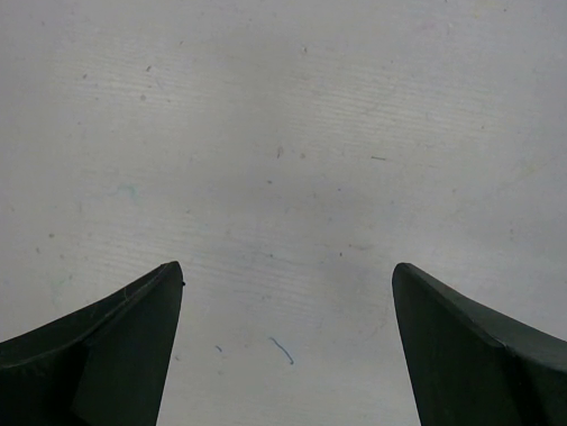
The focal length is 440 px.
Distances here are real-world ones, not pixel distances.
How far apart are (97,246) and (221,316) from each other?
9.9 cm

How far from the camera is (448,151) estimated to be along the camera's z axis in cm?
27.6

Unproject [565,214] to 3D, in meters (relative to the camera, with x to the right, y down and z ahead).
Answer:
(0.178, 0.001, 0.273)

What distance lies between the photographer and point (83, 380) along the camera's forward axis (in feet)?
0.261

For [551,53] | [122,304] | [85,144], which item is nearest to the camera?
[122,304]

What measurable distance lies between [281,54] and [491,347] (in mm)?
239

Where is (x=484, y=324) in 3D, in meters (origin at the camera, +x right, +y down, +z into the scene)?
(0.042, 0.023, 0.091)

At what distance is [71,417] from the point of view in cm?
7.6

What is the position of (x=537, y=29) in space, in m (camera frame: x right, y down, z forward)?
(0.152, -0.110, 0.262)

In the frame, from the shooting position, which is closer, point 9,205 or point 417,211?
point 417,211

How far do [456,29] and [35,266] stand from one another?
322mm

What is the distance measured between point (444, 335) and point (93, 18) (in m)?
0.290

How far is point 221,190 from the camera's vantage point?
0.961ft

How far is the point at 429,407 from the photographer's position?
4.41 inches

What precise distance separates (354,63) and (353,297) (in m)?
0.150

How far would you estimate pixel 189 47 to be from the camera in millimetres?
284

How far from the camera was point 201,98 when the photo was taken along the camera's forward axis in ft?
0.942

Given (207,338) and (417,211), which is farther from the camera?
(207,338)

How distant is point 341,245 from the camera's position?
0.949 ft

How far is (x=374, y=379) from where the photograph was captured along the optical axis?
0.298 meters

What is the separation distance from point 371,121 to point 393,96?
21 mm

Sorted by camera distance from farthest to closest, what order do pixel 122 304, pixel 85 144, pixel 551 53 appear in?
pixel 85 144
pixel 551 53
pixel 122 304

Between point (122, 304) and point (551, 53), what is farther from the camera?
point (551, 53)
